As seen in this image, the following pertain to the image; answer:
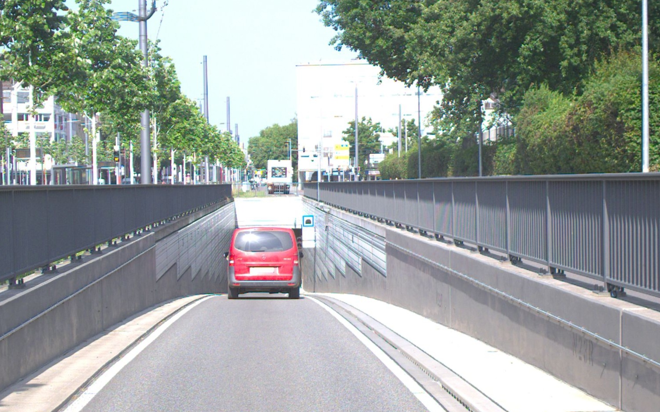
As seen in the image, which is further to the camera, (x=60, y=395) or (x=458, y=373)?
(x=458, y=373)

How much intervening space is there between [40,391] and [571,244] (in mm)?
5315

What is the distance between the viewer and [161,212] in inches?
1289

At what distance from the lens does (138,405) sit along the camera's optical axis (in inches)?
478

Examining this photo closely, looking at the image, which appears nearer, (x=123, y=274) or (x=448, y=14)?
(x=123, y=274)

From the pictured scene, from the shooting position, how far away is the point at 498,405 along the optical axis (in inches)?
471

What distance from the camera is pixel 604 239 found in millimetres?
13199

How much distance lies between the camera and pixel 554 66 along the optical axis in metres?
60.2

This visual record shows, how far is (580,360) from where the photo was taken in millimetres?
13150

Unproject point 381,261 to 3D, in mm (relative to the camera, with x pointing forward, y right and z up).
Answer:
(37855, 1276, -1362)

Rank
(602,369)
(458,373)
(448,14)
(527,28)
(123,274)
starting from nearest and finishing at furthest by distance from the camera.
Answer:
(602,369) → (458,373) → (123,274) → (527,28) → (448,14)

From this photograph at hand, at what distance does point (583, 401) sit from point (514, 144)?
52120 mm

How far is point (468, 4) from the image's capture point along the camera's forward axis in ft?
199

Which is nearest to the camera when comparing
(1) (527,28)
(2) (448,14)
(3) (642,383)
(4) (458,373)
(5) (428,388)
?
(3) (642,383)

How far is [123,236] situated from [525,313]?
9.97 m

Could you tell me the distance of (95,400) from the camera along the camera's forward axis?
12424mm

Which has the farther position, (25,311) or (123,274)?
(123,274)

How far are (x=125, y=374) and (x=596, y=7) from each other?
151 ft

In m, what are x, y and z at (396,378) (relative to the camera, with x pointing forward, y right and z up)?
(14.30, 0.62, -1.62)

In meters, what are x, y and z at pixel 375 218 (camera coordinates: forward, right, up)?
(41.00, 1.23, -0.32)

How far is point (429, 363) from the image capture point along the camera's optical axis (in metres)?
16.1

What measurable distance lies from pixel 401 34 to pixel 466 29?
982 centimetres

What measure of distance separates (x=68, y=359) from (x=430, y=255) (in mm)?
10901
